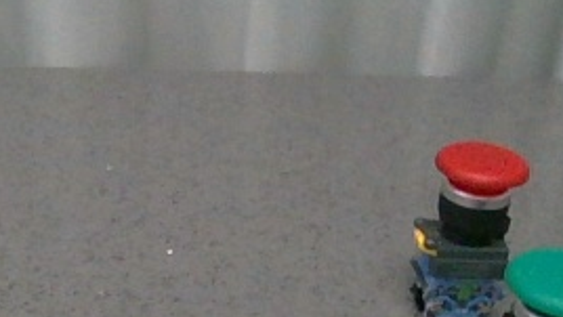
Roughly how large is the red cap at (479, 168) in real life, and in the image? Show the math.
Physical size ≈ 3.5 cm
Edges: (440, 168), (528, 168)
Size in pixels = 528 − 440 = 88 px
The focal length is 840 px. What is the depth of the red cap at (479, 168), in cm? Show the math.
Distance from the camera = focal length × physical size / size in pixels = 840 × 3.5 / 88 = 33.4 cm
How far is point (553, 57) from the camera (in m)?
0.676
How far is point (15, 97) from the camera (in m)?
0.631
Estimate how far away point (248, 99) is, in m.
0.630
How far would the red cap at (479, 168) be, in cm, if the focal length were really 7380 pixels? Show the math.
Distance from the camera = focal length × physical size / size in pixels = 7380 × 3.5 / 88 = 293.5 cm
